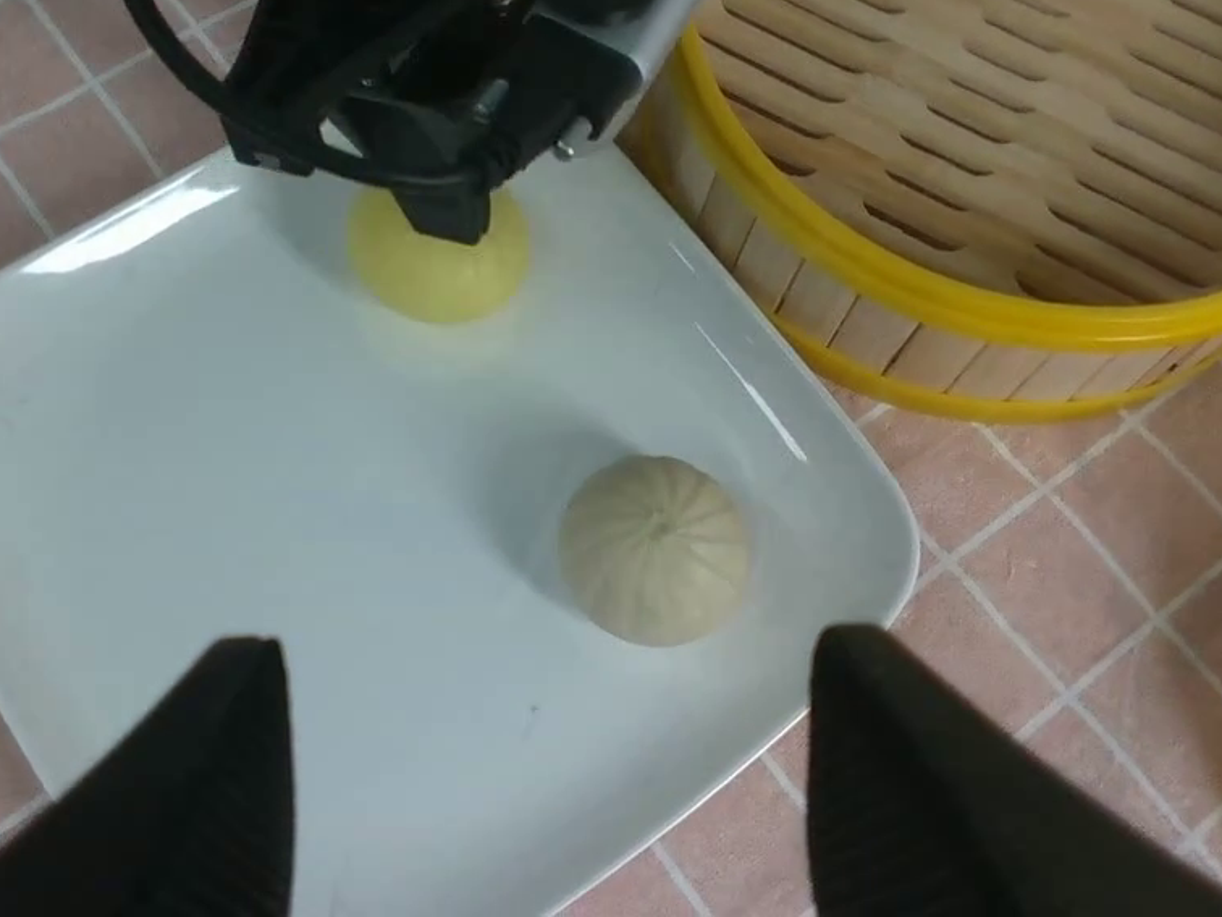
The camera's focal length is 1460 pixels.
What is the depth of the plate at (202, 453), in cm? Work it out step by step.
Actual size ~ 24.6 cm
Edges: (27, 756), (733, 285)
Apparent size = sqrt((733 - 27)**2 + (756 - 285)**2) = 849 px
Depth = focal length * actual size / apparent size = 1460 * 24.6 / 849 = 42.3 cm
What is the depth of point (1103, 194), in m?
0.46
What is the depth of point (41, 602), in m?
0.42
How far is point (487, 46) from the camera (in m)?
0.34
